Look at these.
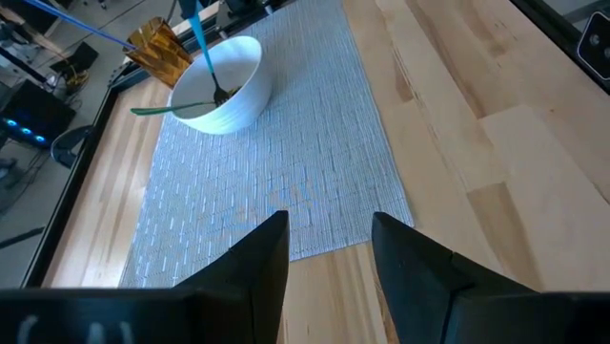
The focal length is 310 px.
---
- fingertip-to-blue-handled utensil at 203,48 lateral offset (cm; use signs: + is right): -16
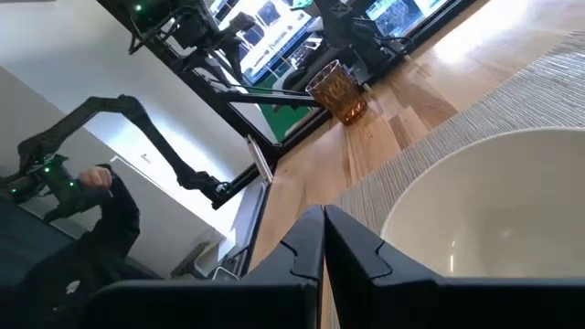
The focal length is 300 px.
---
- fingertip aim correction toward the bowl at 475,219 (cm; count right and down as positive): 12, 6
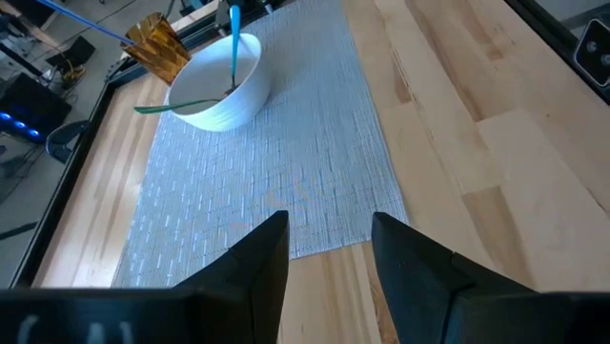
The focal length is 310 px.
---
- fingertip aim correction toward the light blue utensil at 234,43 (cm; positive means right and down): -12, -8
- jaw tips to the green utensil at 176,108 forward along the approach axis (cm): 34
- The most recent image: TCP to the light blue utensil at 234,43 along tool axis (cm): 39
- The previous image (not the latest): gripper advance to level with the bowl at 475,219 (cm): 10
